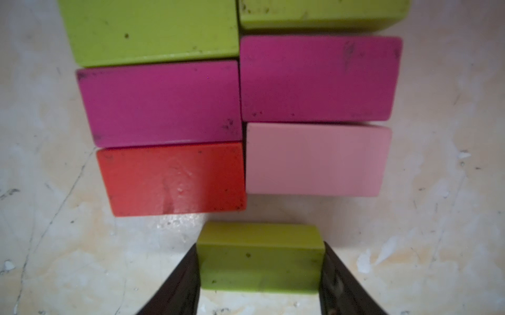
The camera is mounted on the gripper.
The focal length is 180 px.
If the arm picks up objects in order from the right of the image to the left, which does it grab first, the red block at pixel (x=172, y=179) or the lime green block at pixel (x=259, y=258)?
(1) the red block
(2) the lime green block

(2) the lime green block

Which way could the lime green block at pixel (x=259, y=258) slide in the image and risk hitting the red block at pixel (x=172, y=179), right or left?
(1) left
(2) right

(1) left

